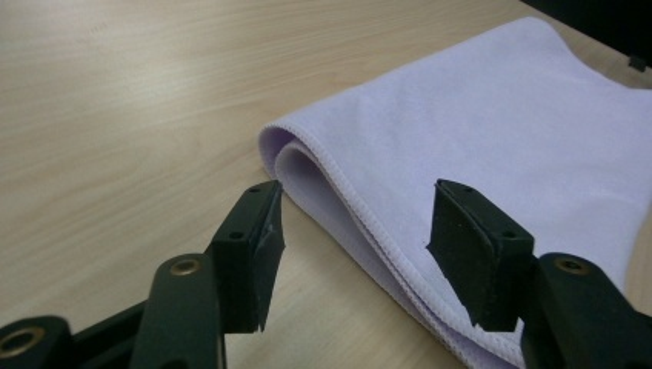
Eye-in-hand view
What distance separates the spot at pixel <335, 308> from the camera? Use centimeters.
16.0 centimeters.
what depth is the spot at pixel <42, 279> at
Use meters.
0.136 meters.
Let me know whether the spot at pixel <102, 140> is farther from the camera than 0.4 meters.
No.
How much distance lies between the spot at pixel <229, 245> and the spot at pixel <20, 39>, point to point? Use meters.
0.254 meters.
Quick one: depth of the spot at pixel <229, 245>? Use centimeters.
7.0 centimeters.
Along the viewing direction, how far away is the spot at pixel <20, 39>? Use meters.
0.216 meters.
